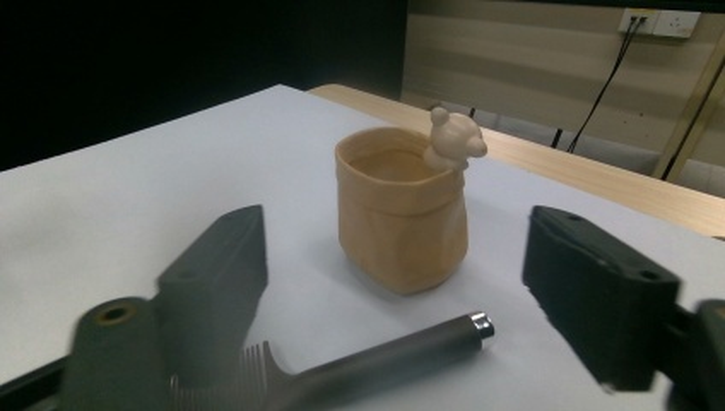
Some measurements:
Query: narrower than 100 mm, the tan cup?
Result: yes
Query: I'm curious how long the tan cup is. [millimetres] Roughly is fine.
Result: ~106 mm
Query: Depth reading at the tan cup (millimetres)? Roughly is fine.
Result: ~192 mm
